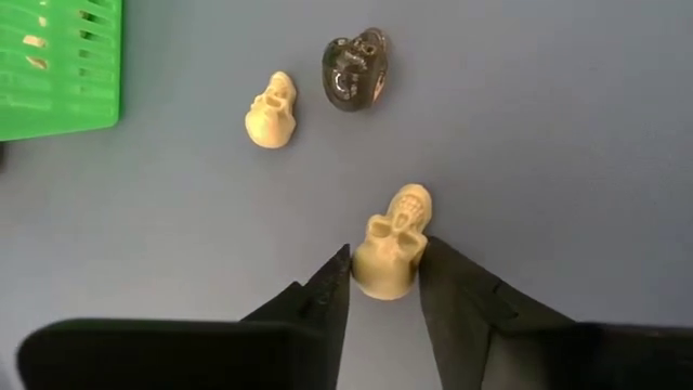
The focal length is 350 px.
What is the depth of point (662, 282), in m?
0.083
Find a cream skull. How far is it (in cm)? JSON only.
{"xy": [388, 254], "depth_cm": 9.3}
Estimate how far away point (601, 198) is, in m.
0.086
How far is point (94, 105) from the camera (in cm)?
14.1
